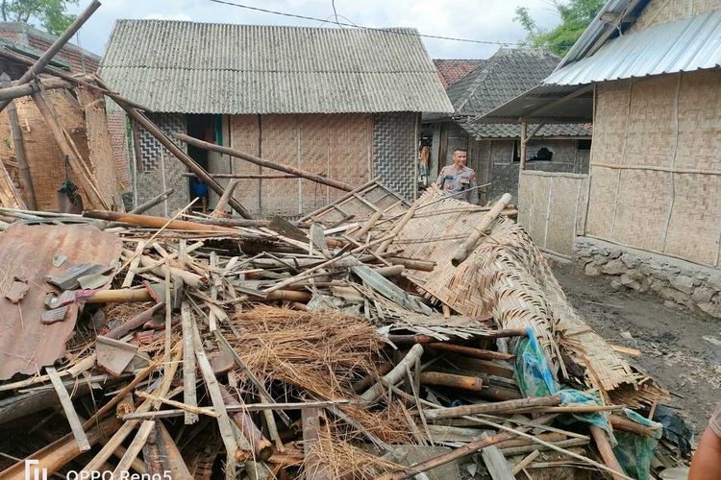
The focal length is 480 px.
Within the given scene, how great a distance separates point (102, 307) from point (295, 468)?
177cm

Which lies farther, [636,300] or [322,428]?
[636,300]

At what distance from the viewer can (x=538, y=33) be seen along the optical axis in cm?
3525

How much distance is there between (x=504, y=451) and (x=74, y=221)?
13.5ft

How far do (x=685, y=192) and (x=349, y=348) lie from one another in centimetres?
611

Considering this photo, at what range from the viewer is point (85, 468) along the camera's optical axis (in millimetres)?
2402

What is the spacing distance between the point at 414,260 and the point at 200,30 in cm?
1117

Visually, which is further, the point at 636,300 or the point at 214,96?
the point at 214,96

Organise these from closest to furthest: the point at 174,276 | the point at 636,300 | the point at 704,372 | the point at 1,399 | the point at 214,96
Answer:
the point at 1,399 → the point at 174,276 → the point at 704,372 → the point at 636,300 → the point at 214,96

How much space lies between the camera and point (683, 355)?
225 inches

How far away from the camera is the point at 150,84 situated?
11.2 m

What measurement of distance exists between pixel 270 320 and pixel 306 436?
1032 mm

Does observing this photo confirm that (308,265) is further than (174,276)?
Yes

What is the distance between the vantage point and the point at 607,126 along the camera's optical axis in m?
8.37

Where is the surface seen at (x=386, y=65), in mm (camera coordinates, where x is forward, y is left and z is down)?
(12977, -711, -4695)

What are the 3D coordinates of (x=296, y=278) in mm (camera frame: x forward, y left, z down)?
(3945, 523, 319)

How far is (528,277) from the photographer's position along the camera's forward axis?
4059mm

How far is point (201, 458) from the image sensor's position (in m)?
2.72

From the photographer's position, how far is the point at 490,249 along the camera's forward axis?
14.4ft

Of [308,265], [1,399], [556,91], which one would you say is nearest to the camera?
[1,399]

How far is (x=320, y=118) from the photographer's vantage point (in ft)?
38.1

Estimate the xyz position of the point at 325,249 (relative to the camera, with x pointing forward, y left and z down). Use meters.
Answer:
(4.83, 0.35, 0.09)

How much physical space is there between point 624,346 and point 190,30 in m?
12.6
